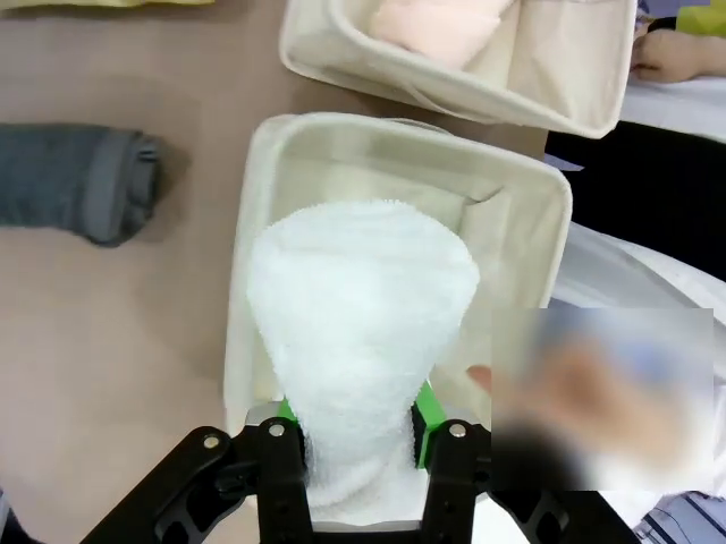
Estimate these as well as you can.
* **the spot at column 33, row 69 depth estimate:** 0.217 metres
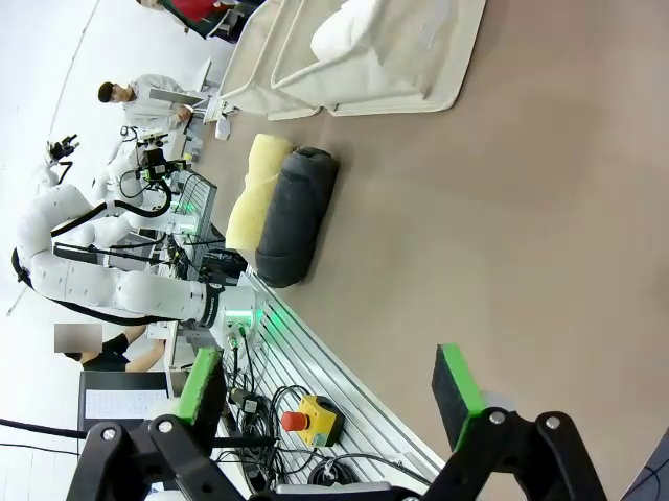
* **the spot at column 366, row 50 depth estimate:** 0.312 metres
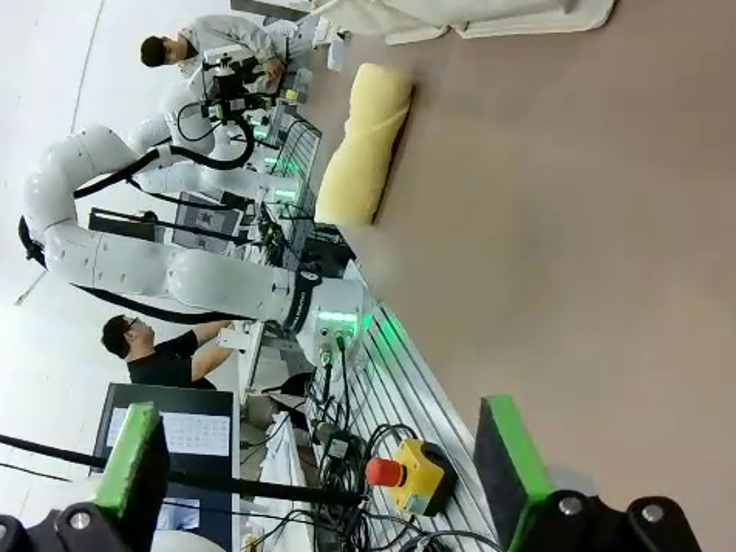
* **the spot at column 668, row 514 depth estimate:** 0.093 metres
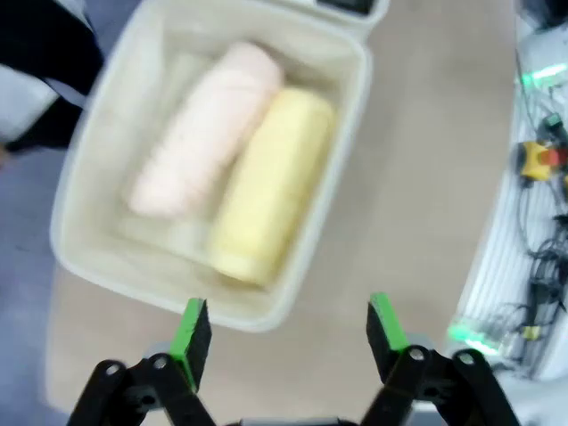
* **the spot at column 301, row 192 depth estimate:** 0.331 metres
